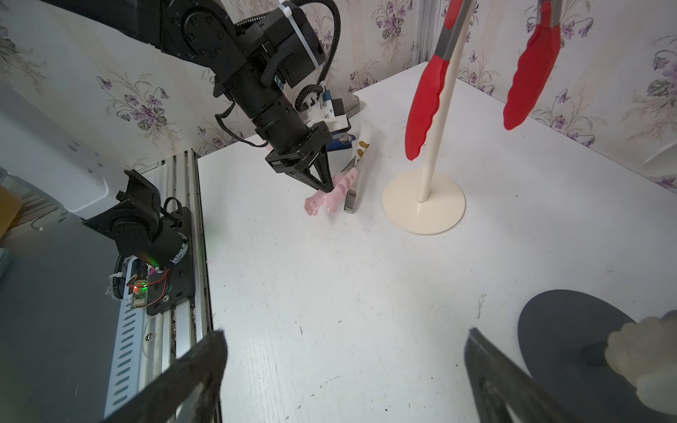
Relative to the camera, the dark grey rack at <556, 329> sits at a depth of 282 mm.
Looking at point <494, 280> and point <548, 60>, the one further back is point <494, 280>.
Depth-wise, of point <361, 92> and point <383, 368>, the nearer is point <383, 368>.
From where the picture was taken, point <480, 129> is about 512 mm away.
